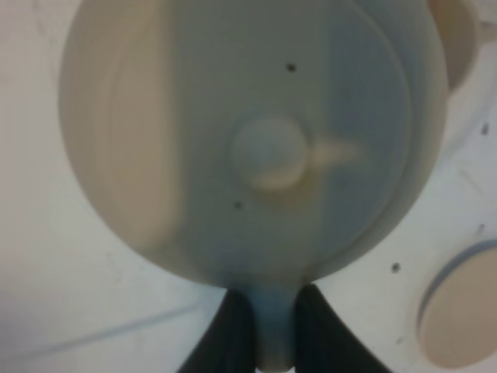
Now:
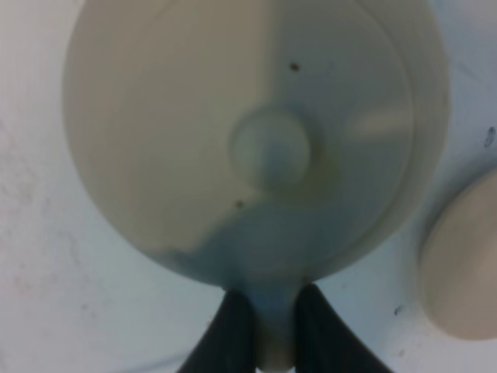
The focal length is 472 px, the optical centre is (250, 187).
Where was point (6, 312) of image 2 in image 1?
[153, 307]
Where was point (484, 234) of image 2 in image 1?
[464, 293]
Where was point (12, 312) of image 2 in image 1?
[157, 308]
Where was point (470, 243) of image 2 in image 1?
[455, 298]
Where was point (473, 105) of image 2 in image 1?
[474, 207]
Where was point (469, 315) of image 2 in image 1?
[443, 348]
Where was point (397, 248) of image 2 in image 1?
[410, 295]
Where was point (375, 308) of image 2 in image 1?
[385, 336]
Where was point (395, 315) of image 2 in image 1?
[395, 342]
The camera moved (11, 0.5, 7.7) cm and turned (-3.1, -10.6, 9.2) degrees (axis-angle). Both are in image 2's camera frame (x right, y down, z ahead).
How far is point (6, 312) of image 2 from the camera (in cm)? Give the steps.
Same point in image 1: (153, 307)
Lens distortion: small
Corrected for the turn = (153, 307) rotated by (3.1, 10.6, -9.2) degrees = (260, 285)
Shift in x = 260 - 6 = 254 px
Pixels from centre = 260 - 250 = 10 px
Depth = (focal length × move right - pixels from centre × move ahead) / shift = (472 × 11 - 10 × 7.7) / 254 = (5192 - 77) / 254 = 5115 / 254 = 20.1 cm
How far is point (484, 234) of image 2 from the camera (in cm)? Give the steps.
Same point in image 1: (464, 293)
Lens distortion: small
Corrected for the turn = (464, 293) rotated by (3.1, 10.6, -9.2) degrees = (592, 230)
Shift in x = 592 - 484 = 108 px
Pixels from centre = 592 - 250 = 342 px
Depth = (focal length × move right - pixels from centre × move ahead) / shift = (472 × 11 - 342 × 7.7) / 108 = (5192 - 2633.4) / 108 = 2558.6 / 108 = 23.7 cm
